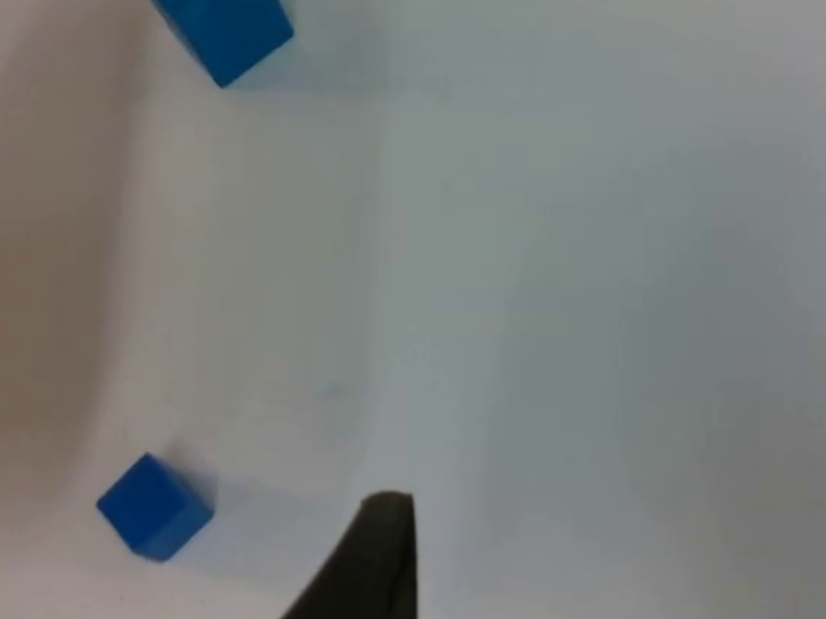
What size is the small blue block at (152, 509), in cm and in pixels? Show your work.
Real span ≈ 3.8 cm
Edge pixels: (120, 477), (184, 542)
Span in the image = sqrt((184 - 120)^2 + (542 - 477)^2) = 91 px
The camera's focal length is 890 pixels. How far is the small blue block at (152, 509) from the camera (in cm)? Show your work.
Depth = focal length * real span / span in the image = 890 * 3.8 / 91 = 37.2 cm
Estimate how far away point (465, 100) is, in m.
0.45
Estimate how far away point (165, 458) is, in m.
0.40
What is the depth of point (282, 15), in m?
0.47
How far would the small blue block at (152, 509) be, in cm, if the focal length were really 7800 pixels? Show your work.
Depth = focal length * real span / span in the image = 7800 * 3.8 / 91 = 325.7 cm
